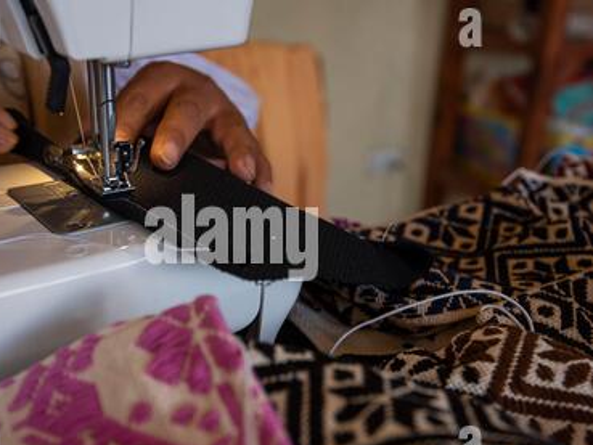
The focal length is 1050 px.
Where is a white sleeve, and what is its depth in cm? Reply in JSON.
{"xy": [211, 71], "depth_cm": 86.7}
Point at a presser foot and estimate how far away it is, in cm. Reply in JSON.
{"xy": [95, 166], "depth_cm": 62.7}
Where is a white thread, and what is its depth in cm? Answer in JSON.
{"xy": [431, 301], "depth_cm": 59.1}
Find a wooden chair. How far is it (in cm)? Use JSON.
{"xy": [288, 114], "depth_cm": 116.3}
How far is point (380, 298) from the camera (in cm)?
60.2
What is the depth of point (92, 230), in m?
0.58
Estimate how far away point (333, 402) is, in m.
0.46
